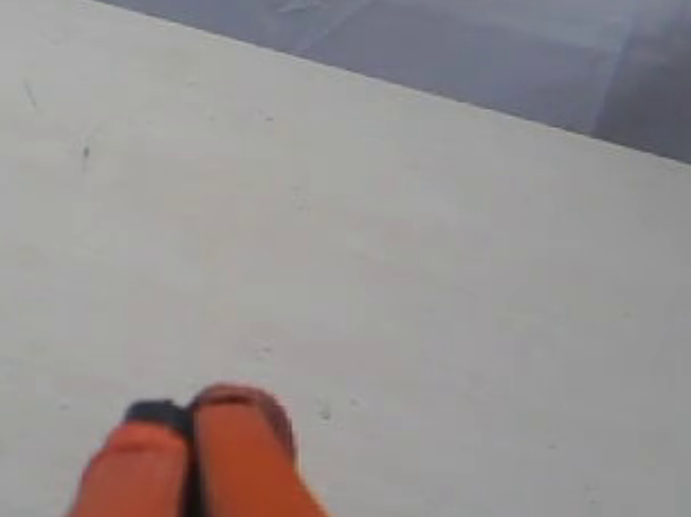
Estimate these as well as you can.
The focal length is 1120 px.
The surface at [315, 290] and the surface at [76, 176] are 12 centimeters apart.
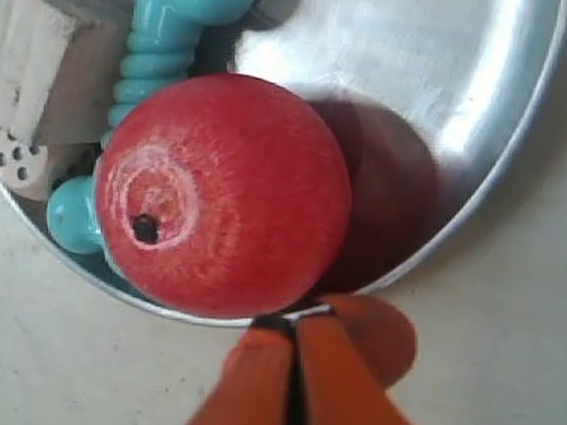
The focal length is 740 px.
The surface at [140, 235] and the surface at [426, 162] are 10 centimeters apart.
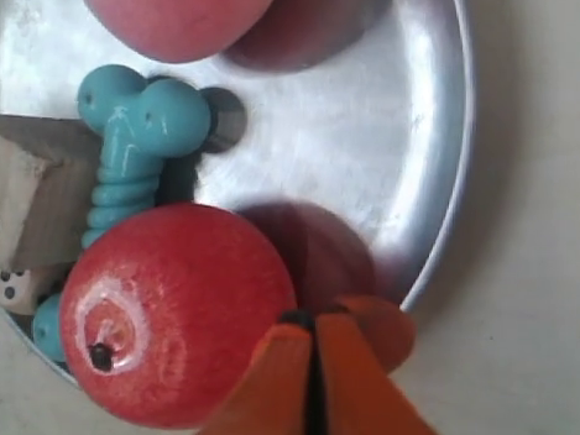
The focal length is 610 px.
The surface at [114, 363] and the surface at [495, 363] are 13 centimeters apart.
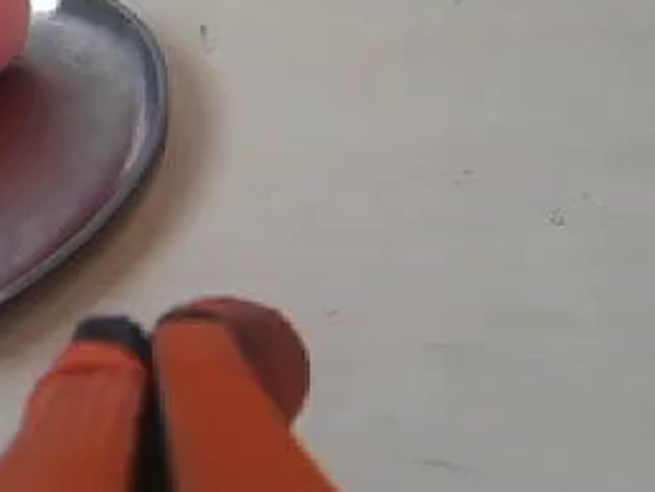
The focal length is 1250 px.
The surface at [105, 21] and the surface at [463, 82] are 16 centimeters apart.
